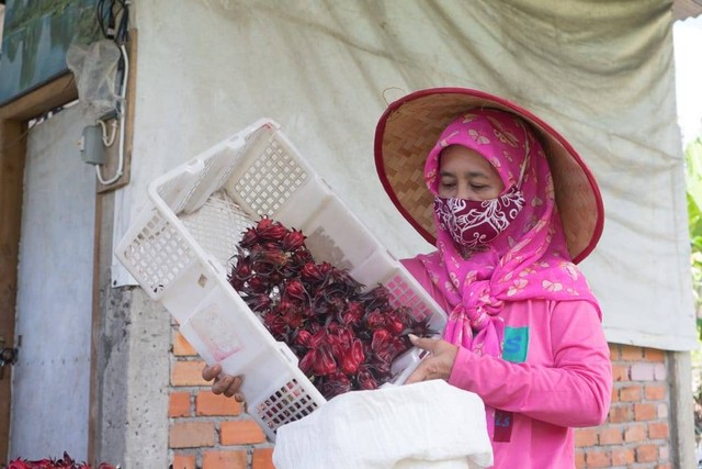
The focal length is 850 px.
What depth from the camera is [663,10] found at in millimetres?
4914

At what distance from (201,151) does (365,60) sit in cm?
87

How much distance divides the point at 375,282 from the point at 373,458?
25.8 inches

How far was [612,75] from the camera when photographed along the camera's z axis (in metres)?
4.62

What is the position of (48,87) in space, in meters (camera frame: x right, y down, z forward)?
(-1.17, -0.57, 3.29)

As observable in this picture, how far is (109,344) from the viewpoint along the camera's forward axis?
271 cm

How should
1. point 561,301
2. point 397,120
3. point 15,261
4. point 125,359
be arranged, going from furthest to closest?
point 15,261 > point 125,359 > point 397,120 > point 561,301

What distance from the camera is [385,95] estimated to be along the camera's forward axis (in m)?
3.37

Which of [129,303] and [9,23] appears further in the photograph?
[9,23]

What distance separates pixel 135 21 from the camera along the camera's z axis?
2768mm

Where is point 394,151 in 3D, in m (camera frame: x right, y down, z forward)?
(0.12, -0.23, 2.30)

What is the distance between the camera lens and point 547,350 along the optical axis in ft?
5.91

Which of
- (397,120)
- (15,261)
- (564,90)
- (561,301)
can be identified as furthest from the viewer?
(564,90)

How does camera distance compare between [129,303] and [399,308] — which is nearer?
[399,308]

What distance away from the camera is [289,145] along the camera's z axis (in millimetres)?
1944

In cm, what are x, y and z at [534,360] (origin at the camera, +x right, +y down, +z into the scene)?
(39, 27, 178)

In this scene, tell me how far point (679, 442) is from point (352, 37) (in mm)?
3006

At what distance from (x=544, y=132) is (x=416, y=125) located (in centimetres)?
38

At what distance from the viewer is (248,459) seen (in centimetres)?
284

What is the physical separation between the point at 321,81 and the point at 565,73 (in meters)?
1.71

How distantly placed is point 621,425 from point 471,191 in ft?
9.65

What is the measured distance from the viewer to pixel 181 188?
5.69ft

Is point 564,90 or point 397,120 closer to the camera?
point 397,120
